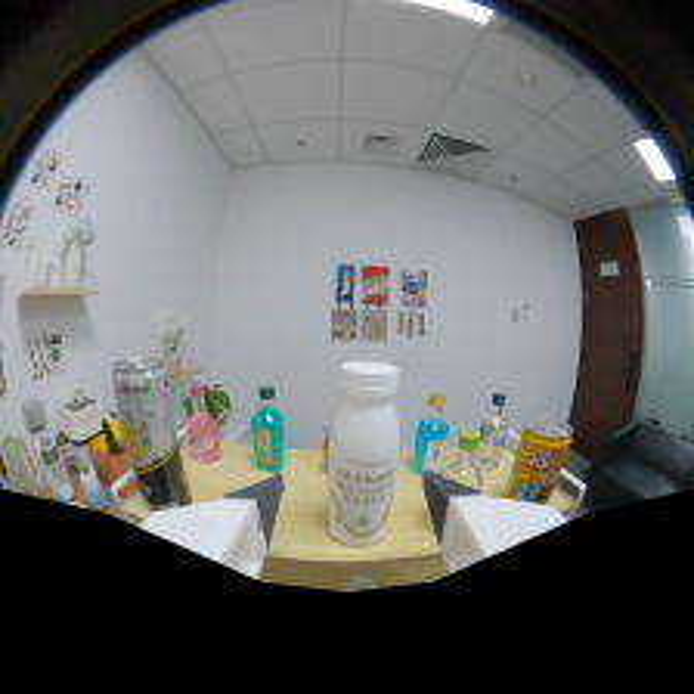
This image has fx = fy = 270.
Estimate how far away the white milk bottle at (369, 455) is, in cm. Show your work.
Real size ≈ 4.7 cm
Endpoints: (329, 455), (398, 455)
Size in pixels = 398 − 329 = 69 px
Distance = focal length × real size / size in pixels = 270 × 4.7 / 69 = 18.4 cm
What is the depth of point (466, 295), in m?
2.013
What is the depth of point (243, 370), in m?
2.014
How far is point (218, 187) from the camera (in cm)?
167.4
